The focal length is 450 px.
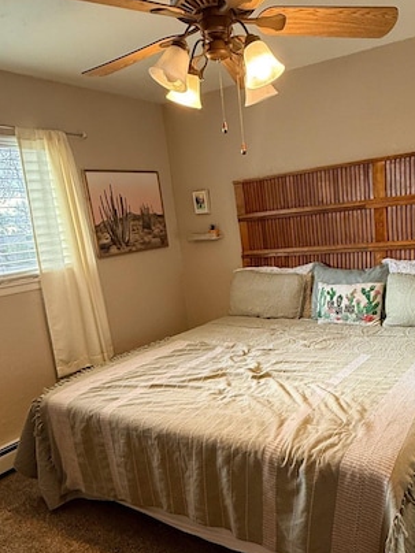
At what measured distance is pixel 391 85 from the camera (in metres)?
3.11

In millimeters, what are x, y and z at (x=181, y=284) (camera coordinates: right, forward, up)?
(-216, 4377, -126)

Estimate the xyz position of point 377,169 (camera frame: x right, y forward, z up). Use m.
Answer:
(1.20, 3.20, 0.71)

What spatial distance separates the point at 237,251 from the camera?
158 inches

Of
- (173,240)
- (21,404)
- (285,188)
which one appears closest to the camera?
(21,404)

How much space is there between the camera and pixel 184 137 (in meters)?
4.19

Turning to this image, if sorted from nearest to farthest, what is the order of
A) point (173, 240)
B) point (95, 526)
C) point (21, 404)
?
point (95, 526) < point (21, 404) < point (173, 240)

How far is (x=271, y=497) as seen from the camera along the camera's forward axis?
1515 millimetres

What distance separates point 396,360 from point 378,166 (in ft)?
5.13

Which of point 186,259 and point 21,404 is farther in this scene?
point 186,259

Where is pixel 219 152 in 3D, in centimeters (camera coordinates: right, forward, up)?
(14, 398, 97)

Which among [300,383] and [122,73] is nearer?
[300,383]

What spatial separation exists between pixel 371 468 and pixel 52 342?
98.1 inches

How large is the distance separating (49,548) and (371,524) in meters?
1.60

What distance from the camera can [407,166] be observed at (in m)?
3.08

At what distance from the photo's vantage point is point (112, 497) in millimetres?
2088

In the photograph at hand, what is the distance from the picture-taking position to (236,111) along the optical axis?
12.6ft

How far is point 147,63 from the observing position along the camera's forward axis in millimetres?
3111

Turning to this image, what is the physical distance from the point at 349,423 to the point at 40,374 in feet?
7.59

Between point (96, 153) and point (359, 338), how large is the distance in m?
2.39

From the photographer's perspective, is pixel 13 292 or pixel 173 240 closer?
pixel 13 292

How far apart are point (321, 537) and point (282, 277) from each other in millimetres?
2237

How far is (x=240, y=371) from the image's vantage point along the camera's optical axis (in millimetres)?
2312
